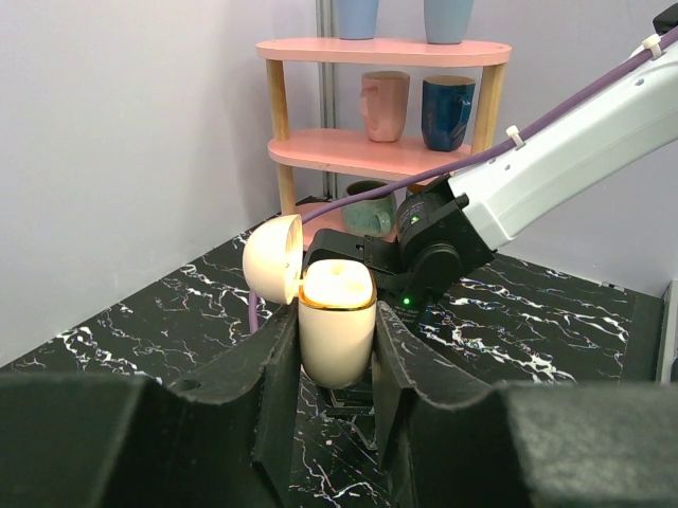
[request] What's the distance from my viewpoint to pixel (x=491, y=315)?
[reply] Roughly 0.646 m
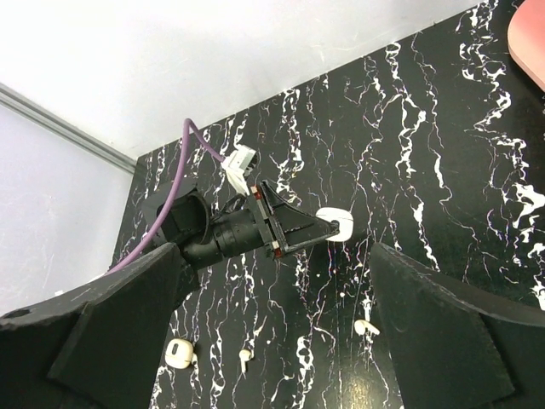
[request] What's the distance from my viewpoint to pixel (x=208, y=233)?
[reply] Roughly 0.416 m
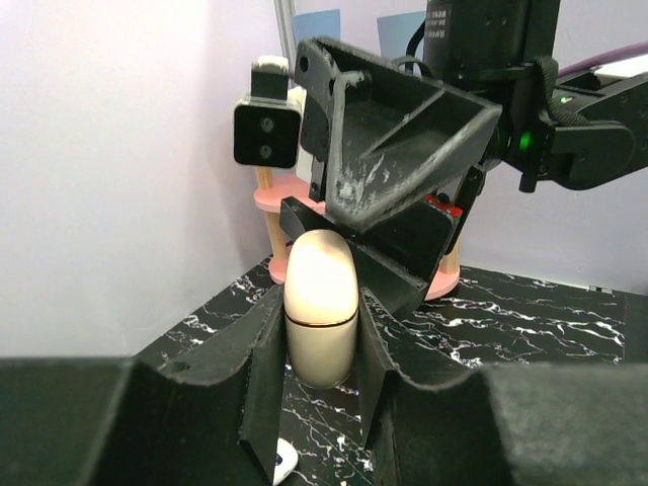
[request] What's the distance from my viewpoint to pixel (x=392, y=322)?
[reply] Roughly 0.107 m
